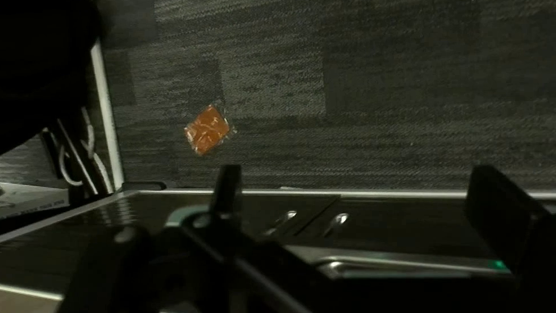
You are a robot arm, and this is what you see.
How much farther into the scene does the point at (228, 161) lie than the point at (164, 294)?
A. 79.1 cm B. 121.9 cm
B
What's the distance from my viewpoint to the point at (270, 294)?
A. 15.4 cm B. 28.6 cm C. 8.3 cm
C
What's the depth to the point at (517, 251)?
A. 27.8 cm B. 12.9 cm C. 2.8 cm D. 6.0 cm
B
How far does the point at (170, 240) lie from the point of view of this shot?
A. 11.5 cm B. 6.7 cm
A
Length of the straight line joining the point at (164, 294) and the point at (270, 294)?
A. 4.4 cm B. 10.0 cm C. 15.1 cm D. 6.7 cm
A
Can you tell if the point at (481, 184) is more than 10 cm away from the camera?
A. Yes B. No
A
